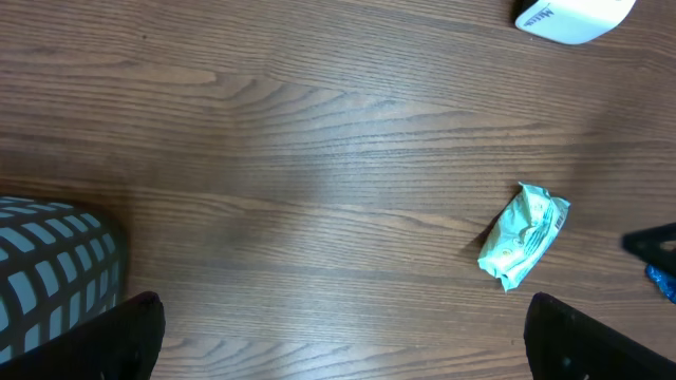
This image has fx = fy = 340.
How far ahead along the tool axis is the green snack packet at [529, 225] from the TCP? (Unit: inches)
10.1 inches

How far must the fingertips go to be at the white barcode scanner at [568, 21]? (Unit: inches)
15.5 inches

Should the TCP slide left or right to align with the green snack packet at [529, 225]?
right

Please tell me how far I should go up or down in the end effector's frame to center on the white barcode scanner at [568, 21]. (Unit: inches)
3.0 inches up

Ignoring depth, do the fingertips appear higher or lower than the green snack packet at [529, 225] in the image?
lower

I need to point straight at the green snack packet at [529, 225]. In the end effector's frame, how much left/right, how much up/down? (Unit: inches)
8.4 inches right, then 5.2 inches down

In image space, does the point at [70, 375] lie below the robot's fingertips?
yes

